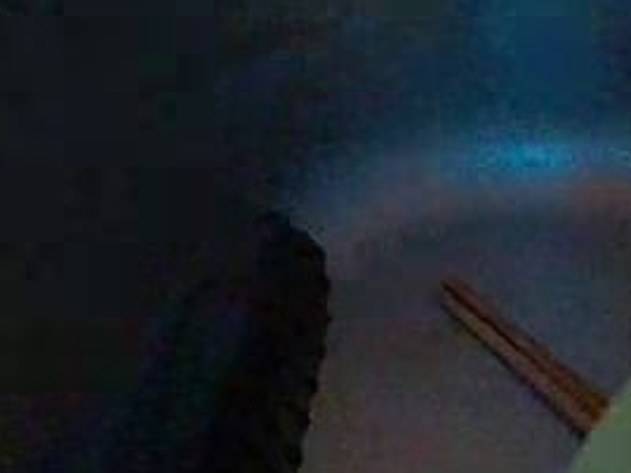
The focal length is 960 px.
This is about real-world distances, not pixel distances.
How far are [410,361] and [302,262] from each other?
0.237 metres

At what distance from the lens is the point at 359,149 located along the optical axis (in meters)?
0.352

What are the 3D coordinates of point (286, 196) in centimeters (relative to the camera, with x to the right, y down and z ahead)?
(-1.0, -1.5, 34.7)

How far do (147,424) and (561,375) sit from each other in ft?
0.848

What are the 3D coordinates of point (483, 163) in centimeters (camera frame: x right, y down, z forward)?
(6.5, -2.8, 35.7)

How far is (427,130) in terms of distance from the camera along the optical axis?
35.4 centimetres

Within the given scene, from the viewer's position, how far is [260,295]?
88 mm

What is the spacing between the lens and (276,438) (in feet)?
0.251

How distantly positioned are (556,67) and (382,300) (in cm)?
10.8

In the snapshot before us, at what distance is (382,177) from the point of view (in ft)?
1.172

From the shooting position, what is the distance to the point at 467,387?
12.57 inches

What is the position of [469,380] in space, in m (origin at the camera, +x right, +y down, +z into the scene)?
(0.053, 0.049, 0.320)

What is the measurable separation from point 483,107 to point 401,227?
0.055 meters

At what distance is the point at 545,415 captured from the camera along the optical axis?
0.304 m

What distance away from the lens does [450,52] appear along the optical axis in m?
0.337

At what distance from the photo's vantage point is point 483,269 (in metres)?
0.347
